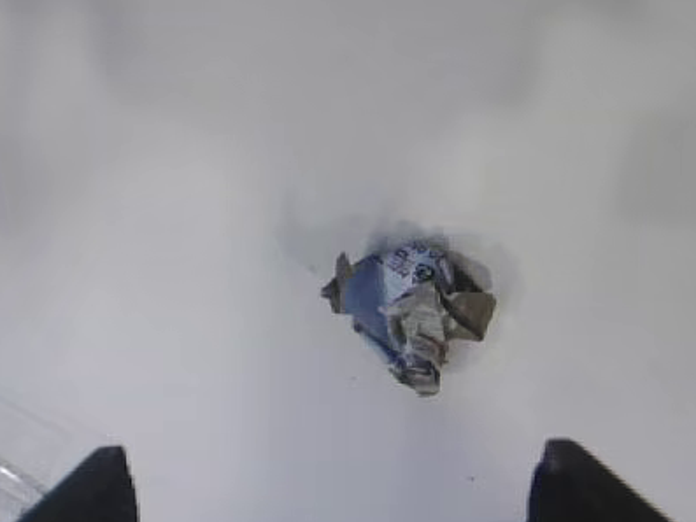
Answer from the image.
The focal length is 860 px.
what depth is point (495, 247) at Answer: About 23 centimeters
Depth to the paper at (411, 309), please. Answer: About 21 centimeters
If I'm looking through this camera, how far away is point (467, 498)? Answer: About 24 centimeters
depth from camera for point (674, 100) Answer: About 22 centimeters
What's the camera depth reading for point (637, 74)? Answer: About 22 centimeters
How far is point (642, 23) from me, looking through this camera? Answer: About 22 centimeters
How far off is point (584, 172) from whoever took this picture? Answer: About 22 centimeters
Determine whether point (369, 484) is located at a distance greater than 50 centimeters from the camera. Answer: No
